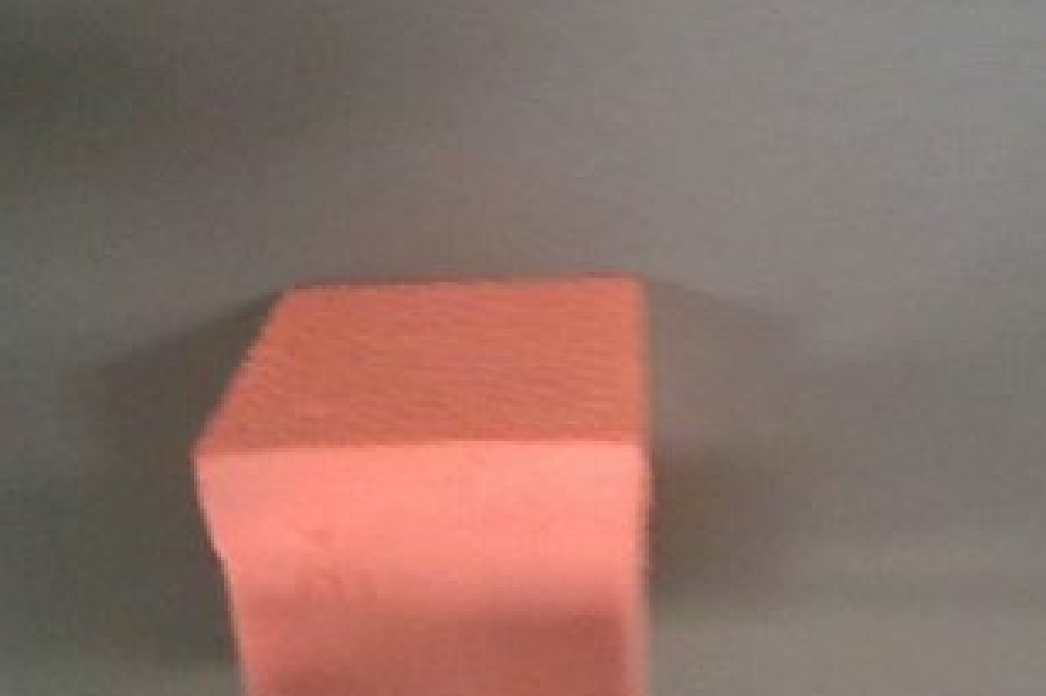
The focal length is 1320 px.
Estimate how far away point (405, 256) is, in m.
0.223
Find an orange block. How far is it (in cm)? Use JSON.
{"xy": [422, 456], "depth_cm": 16.7}
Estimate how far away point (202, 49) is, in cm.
20.9
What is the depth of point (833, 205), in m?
0.223
